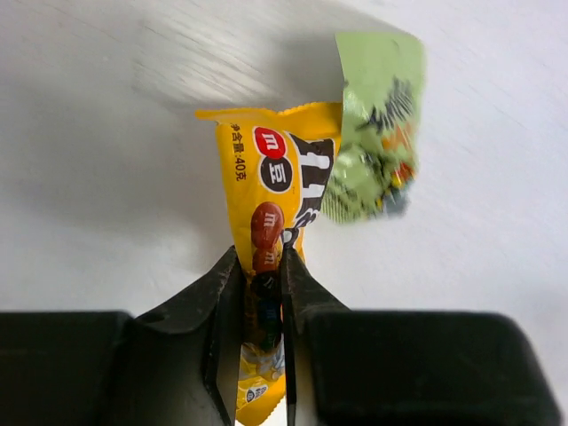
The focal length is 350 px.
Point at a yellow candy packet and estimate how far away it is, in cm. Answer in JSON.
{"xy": [266, 169], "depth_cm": 11.1}
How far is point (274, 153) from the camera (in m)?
0.113
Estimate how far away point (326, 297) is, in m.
0.091
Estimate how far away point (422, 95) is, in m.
0.190
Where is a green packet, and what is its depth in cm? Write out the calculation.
Pixel: (373, 134)
Endpoints: (367, 218), (382, 32)
Span in pixels = sqrt((382 - 367)**2 + (218 - 32)**2) = 187 px
Physical span ~ 9.8 cm
Distance = focal length * physical span / span in pixels = 350 * 9.8 / 187 = 18.3 cm
